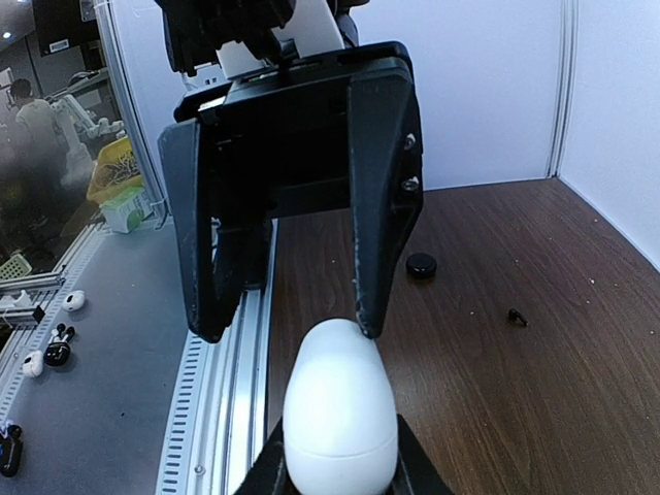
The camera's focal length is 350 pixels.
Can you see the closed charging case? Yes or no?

yes

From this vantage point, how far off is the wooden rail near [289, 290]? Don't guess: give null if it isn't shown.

null

